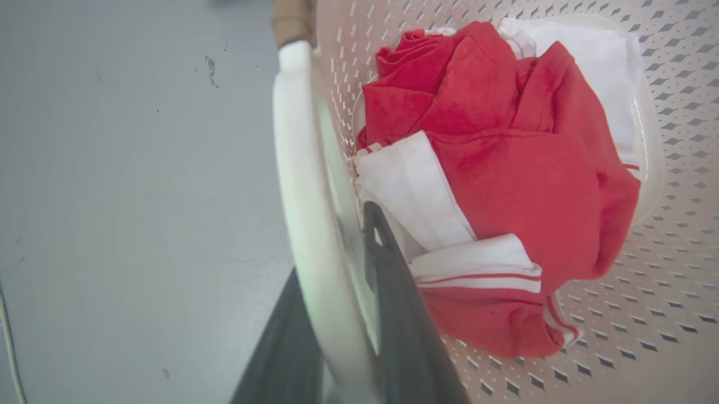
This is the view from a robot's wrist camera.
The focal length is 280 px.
Input: Report the depth value at the spot at pixel x=228, y=101.
Output: 340 mm
Input: Report the depth value at the spot at pixel x=63, y=376.
Output: 359 mm
Input: Report the depth value at the spot at pixel x=176, y=376.
Output: 301 mm
Input: Report the depth value at the spot at pixel x=92, y=354.
Output: 360 mm
Input: Report the depth value at the spot at pixel x=656, y=151.
Output: 231 mm
